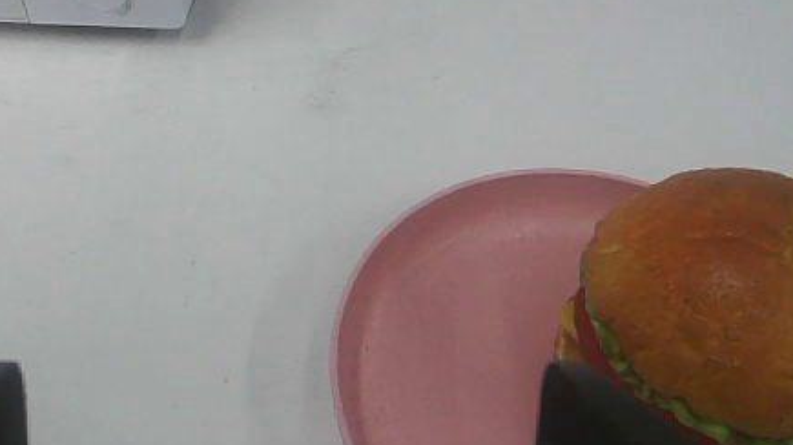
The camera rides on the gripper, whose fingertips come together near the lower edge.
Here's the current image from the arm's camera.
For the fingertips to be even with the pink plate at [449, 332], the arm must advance 249mm.
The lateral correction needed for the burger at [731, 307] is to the right.
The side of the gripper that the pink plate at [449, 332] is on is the right.
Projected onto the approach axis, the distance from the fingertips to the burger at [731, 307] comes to 153mm.
